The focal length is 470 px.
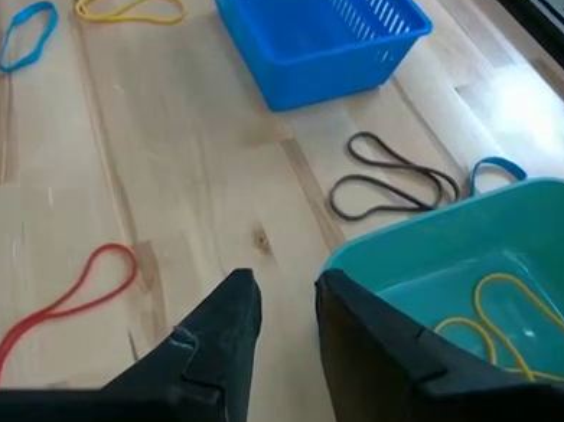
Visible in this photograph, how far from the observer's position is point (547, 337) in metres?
0.255

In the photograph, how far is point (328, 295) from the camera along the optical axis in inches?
3.69

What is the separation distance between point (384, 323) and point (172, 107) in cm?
27.3

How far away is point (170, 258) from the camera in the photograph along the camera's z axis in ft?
0.854

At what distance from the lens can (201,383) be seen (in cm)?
5.7

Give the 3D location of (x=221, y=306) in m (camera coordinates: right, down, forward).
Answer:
(-0.011, 0.017, 0.083)

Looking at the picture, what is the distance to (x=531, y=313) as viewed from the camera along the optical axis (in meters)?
0.261

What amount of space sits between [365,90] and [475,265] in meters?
0.145

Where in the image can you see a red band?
[65,303]

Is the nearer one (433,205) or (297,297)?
(297,297)

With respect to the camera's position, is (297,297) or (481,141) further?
(481,141)

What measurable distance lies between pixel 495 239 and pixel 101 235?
8.72 inches

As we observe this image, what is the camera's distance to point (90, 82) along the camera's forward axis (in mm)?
324

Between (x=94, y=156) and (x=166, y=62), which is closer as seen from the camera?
(x=94, y=156)

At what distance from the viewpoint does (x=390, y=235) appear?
0.218 meters

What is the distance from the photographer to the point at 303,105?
0.329 meters

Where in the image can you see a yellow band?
[525,323]

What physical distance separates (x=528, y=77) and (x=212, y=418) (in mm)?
397

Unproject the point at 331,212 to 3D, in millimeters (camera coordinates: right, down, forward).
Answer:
(29, 1, 287)
